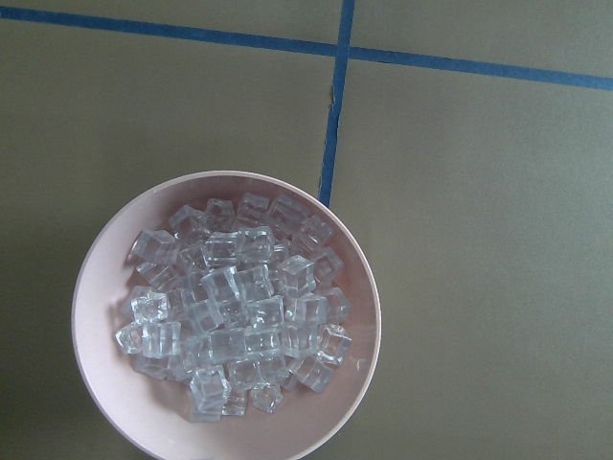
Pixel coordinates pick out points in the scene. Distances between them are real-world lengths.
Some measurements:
The spot at [299, 297] and the spot at [143, 352] are 12.1 cm apart.
Of the spot at [287, 69] and the spot at [352, 403], the camera is farther from the spot at [287, 69].
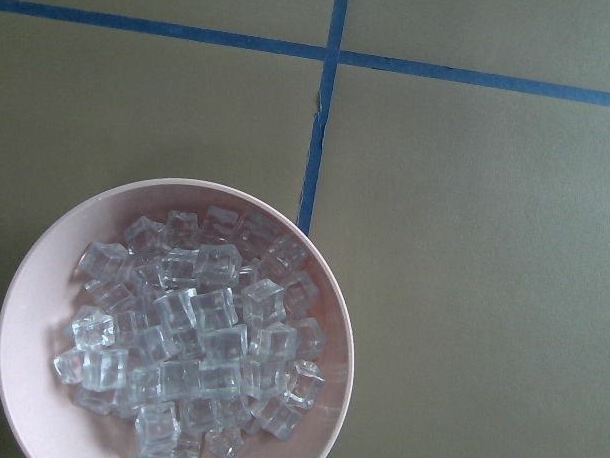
The spot at [292, 353] and the spot at [406, 447] are 13.3 cm apart.
Of the spot at [292, 353] and the spot at [350, 337], the camera is farther from the spot at [292, 353].
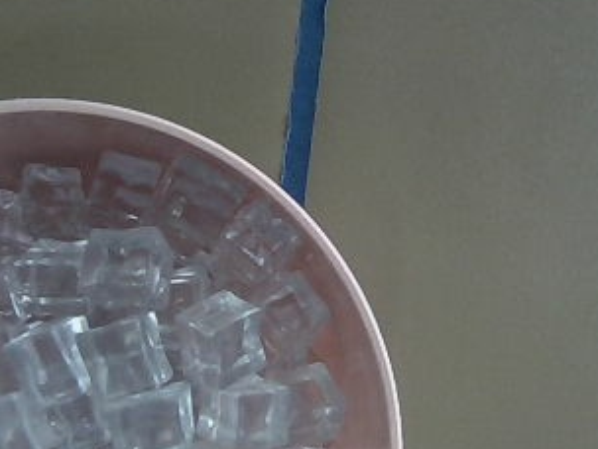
The spot at [378, 205] and the spot at [553, 180] are 6.7 cm apart.
